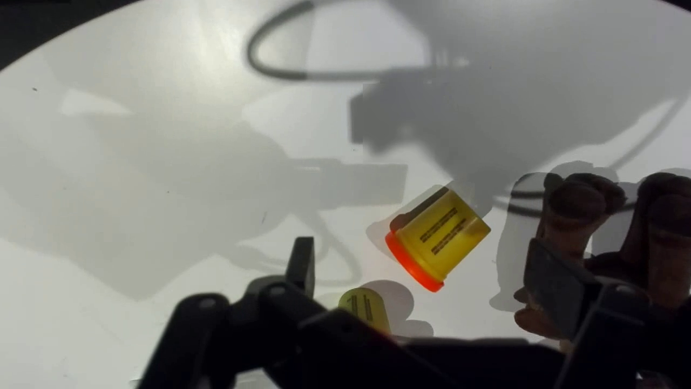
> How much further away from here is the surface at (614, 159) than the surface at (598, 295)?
Subtracting the depth of the surface at (598, 295) from that of the surface at (614, 159) gives 15.5 cm.
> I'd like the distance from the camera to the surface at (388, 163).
The depth of the surface at (388, 163) is 26.7 cm.
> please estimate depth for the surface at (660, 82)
The estimated depth of the surface at (660, 82) from the camera is 24.6 cm.
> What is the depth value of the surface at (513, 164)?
The surface at (513, 164) is at a depth of 27.0 cm.
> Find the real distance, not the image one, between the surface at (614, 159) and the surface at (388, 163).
The surface at (388, 163) lies at a distance from the surface at (614, 159) of about 15.3 cm.
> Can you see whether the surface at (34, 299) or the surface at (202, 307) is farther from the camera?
Of the surface at (34, 299) and the surface at (202, 307), the one sitting further away is the surface at (34, 299).
